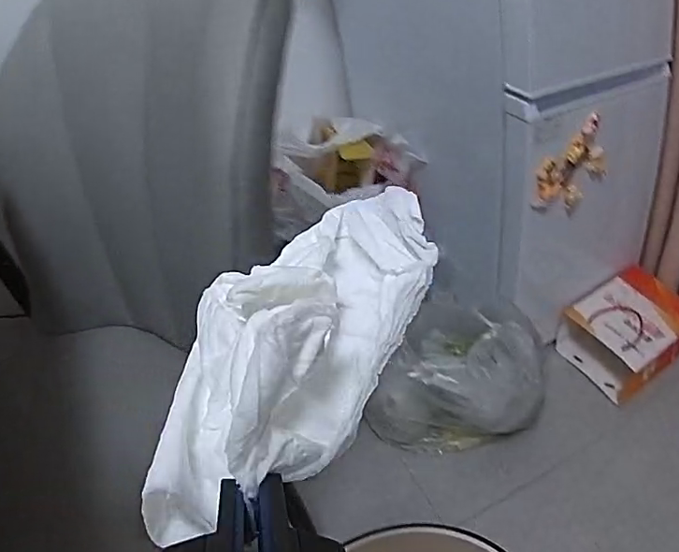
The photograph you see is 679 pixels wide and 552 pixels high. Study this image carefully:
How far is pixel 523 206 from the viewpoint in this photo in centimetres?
90.3

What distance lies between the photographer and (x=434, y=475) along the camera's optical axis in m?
0.973

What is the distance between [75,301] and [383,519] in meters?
0.615

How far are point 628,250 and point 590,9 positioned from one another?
581 mm

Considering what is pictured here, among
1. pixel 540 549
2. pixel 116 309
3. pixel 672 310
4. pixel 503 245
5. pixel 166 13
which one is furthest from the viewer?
pixel 672 310

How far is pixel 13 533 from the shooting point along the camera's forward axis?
1.568 ft

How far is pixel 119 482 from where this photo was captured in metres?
0.526

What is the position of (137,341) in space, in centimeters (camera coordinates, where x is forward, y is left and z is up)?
(68.7, 25.2, -8.1)

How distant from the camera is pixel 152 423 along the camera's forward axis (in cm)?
58.3

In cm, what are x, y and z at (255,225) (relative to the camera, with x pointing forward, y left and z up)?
(39.2, 5.7, 3.5)

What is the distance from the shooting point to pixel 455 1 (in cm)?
81.1

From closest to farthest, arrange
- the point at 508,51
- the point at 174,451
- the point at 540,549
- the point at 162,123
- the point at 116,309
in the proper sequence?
the point at 174,451 → the point at 162,123 → the point at 116,309 → the point at 508,51 → the point at 540,549

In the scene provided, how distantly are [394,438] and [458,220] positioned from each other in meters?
0.424

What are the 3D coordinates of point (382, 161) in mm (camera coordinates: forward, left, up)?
(1153, -90, 232)

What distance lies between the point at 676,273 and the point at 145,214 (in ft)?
3.609

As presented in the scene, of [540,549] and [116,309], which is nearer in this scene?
[116,309]

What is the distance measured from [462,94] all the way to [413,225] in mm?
824

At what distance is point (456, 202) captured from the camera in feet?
3.485

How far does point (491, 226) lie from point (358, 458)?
48.2 cm

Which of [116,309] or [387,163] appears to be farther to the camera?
[387,163]

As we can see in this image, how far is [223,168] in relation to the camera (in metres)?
0.374

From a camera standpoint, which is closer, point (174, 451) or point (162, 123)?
point (174, 451)

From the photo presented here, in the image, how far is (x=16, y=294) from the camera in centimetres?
102.4
